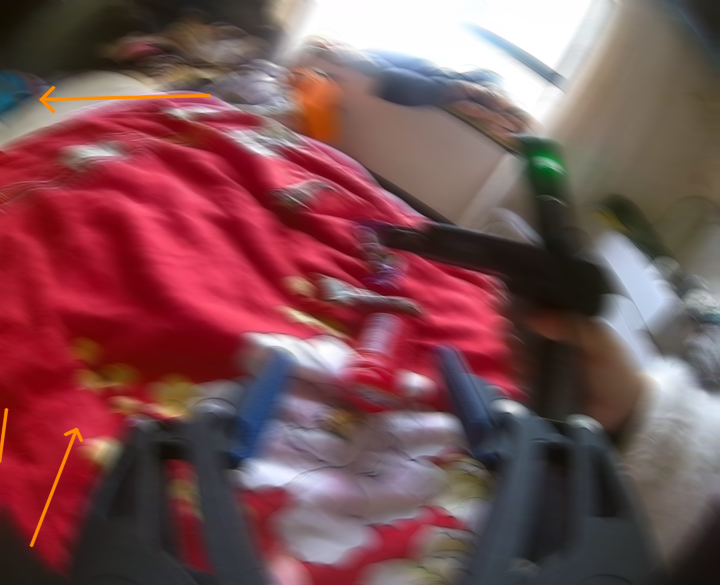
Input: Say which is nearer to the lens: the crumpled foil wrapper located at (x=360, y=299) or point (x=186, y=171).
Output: The crumpled foil wrapper located at (x=360, y=299)
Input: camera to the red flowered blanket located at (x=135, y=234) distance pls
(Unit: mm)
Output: 153 mm
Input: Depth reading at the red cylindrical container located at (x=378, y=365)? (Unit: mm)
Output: 147 mm
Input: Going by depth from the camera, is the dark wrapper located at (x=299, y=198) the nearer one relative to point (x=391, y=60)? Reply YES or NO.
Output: YES
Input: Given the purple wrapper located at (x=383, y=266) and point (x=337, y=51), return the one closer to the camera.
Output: The purple wrapper located at (x=383, y=266)
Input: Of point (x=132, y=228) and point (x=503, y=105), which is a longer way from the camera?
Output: Point (x=503, y=105)
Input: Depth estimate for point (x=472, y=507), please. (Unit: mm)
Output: 143 mm
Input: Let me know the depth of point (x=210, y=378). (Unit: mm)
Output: 135 mm
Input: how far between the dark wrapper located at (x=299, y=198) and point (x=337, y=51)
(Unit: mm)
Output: 1635 mm
